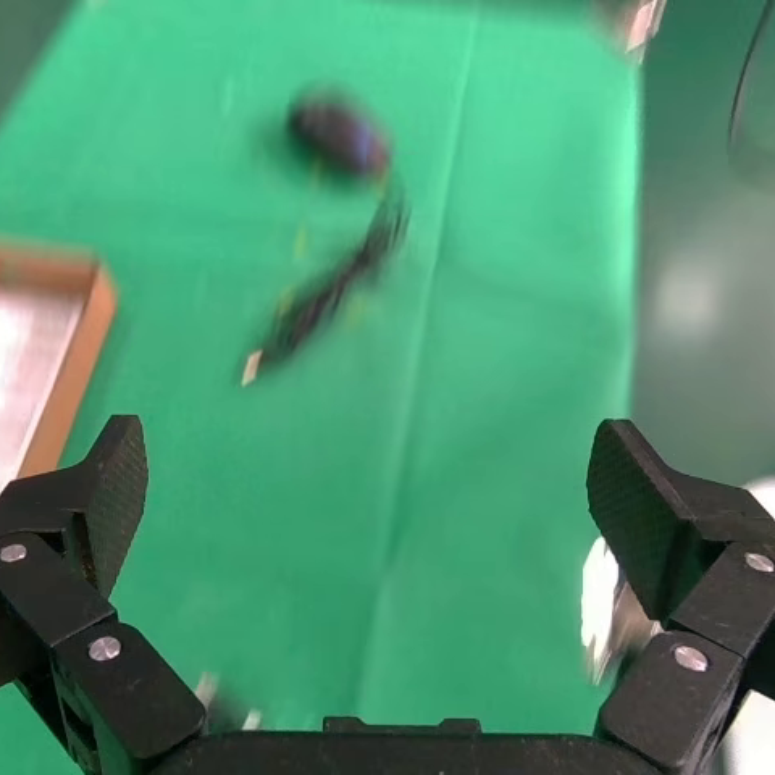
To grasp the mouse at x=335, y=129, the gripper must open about 4.8 centimetres.
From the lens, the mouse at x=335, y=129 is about 56.4 centimetres away.
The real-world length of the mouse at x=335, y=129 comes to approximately 9.1 centimetres.
